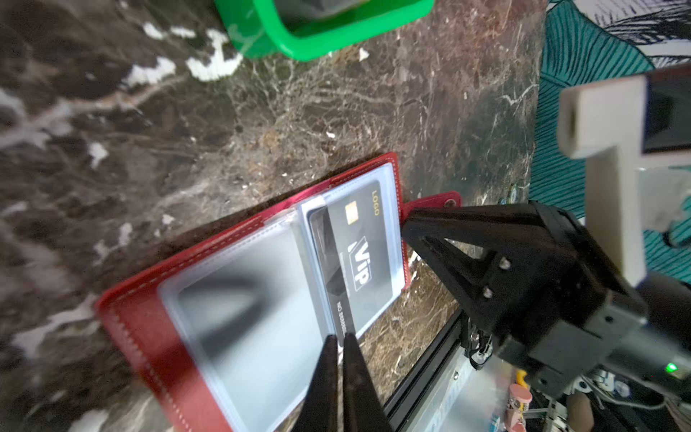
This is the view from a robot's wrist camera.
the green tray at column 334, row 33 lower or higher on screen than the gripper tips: higher
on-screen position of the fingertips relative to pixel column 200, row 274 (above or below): below
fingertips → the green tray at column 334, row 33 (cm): 10
